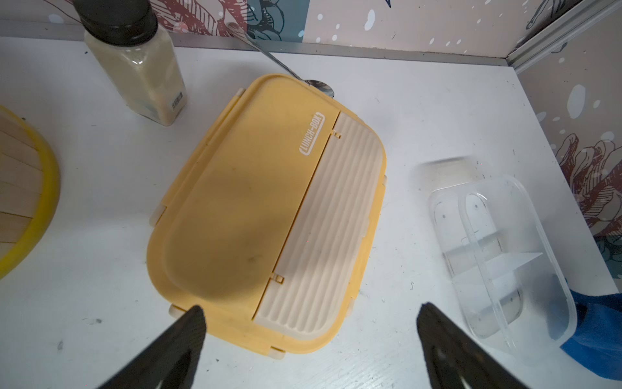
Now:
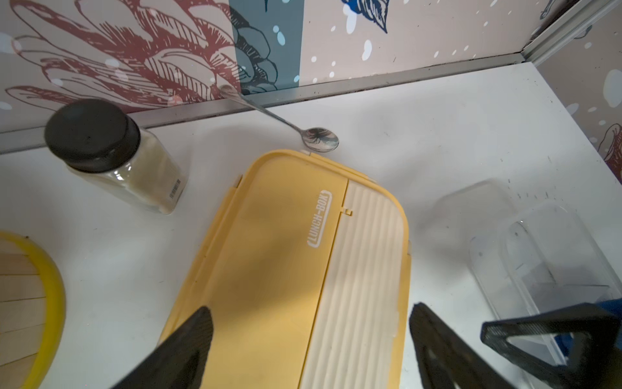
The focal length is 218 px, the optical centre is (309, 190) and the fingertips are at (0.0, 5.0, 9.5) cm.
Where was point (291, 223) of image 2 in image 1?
[287, 131]
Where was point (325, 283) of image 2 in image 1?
[311, 184]
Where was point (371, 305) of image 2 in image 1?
[347, 209]
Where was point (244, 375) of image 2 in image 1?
[234, 239]
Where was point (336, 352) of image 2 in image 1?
[314, 237]
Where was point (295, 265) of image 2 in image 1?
[287, 165]
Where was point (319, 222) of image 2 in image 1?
[311, 137]
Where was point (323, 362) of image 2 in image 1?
[302, 242]
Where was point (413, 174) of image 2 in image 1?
[396, 138]
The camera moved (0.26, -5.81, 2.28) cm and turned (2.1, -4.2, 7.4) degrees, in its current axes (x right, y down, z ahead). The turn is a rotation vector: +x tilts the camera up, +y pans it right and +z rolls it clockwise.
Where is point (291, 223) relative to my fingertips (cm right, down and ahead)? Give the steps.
Match in image 1: (287, 131)
Lens distortion: small, but non-square pixels can throw off triangulation
Estimated depth ≈ 15.6 cm
Right of the camera ≈ -1.3 cm
Down from the camera ≈ 2.2 cm
Offset = (right, down, depth) − fingertips = (-1.3, 2.2, 15.6) − (0.0, 5.0, 9.5) = (-1.3, -2.8, 6.1) cm
If I closed now, would that point be between the fingertips? no
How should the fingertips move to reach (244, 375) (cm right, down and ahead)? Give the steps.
Match in image 1: (234, 239)
Lens distortion: small
Corrected for the turn = (234, 239) rotated by (-2.1, 4.2, -7.4) degrees = (258, 254)
Parallax in y = 254 − 375 = -121 px
Pixels from centre = 254 − 190 = 64 px
Depth = (focal length × move down − pixels from centre × move ahead) / parallax = (218 × (-5.81) − 64 × 2.28) / (-121) = (-1266.58 − 145.92) / (-121) = -1412.5 / (-121) = 11.7 cm
Right of the camera ≈ -3.5 cm
Down from the camera ≈ 9.3 cm
Offset = (right, down, depth) − fingertips = (-3.5, 9.3, 11.7) − (0.0, 5.0, 9.5) = (-3.5, 4.3, 2.2) cm
If I closed now, would that point be between the fingertips? no
